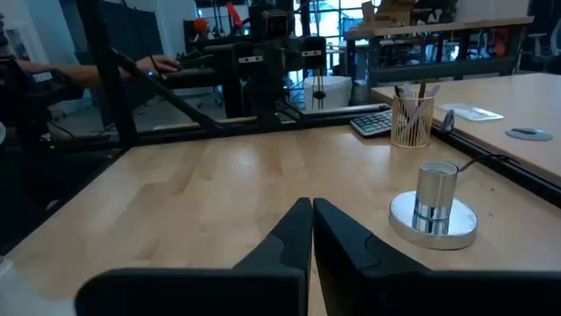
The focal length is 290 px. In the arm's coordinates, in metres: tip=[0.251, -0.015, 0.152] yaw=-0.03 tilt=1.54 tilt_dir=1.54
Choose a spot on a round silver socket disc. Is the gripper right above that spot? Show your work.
Round silver socket disc: at (449, 233)
Spot straight below the gripper: below the image
Error right in the image ≈ 0.162 m
Error up in the image ≈ 0.168 m
Image right, in the arm's axes = (cos(yaw), sin(yaw)) = (cos(-0.03), sin(-0.03)) = (1.000, -0.030)
Image up, in the arm's axes = (-sin(yaw), cos(yaw)) = (0.030, 1.000)
Move = error right × image right + error up × image up = 0.162 × (1.000, -0.030) + 0.168 × (0.030, 1.000) = (0.167, 0.163) m
Goal = tip + move = (0.251, -0.015) + (0.167, 0.163) = (0.418, 0.148) m
Distance to move = √(0.167² + 0.163²) = 0.233 m
Lined up (within 0.02 m)? 0.233 ≥ 0.02, so no
